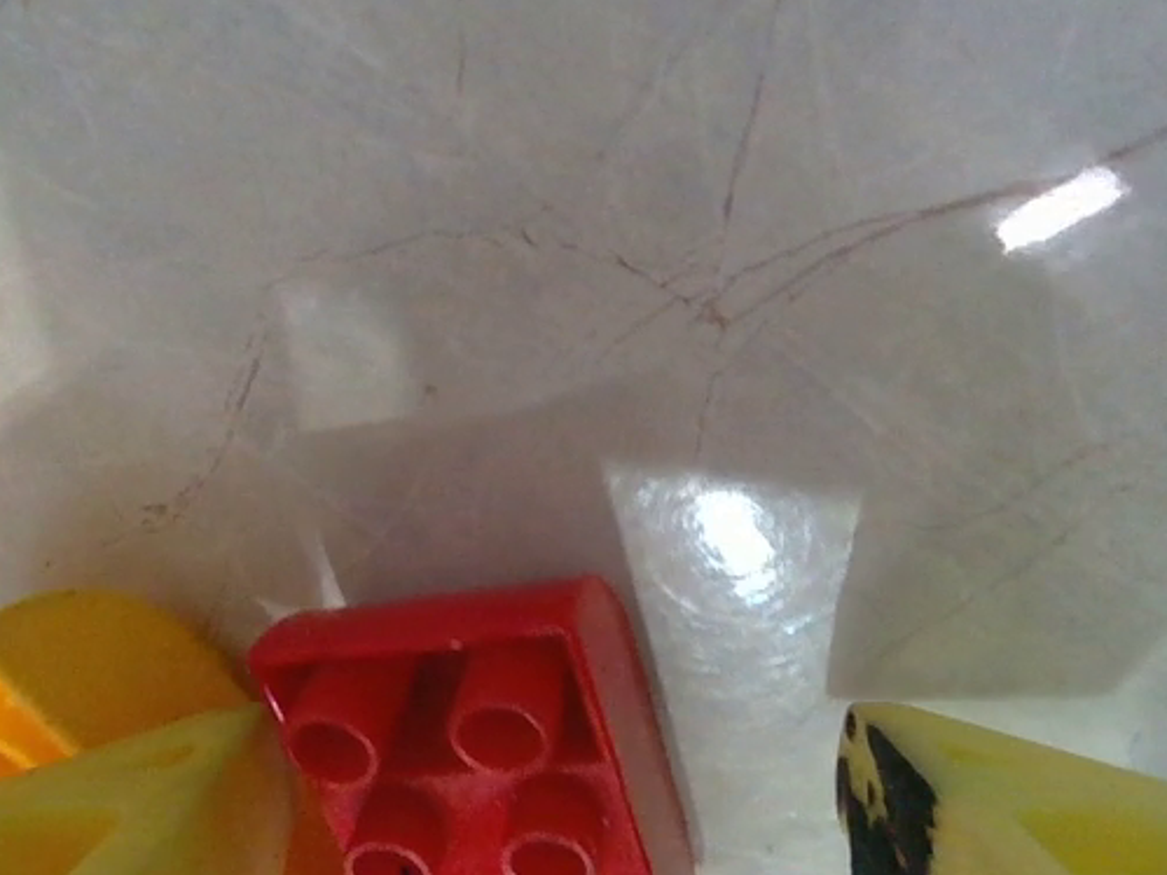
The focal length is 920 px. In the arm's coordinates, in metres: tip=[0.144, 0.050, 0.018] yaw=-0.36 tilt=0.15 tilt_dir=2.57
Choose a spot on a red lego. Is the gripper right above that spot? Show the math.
Red lego: pixel (478, 766)
Where the gripper would land: (562, 752)
Offset right in the picture ~ -0.005 m
Offset up in the picture ~ 0.009 m
Picture right, in the arm's axes = (cos(yaw), sin(yaw)) = (cos(-0.36), sin(-0.36)) = (0.936, -0.352)
Picture up, in the arm's axes = (-sin(yaw), cos(yaw)) = (0.352, 0.936)
Move = offset right * picture right + offset up * picture up = -0.005 * (0.936, -0.352) + 0.009 * (0.352, 0.936) = (-0.002, 0.010) m
New position = tip + move = (0.144, 0.050) + (-0.002, 0.010) = (0.142, 0.060) m
Length of the move = sqrt((-0.002)**2 + 0.010**2) = 0.010 m
Lined up (within 0.02 m)? 0.010 < 0.02, so yes
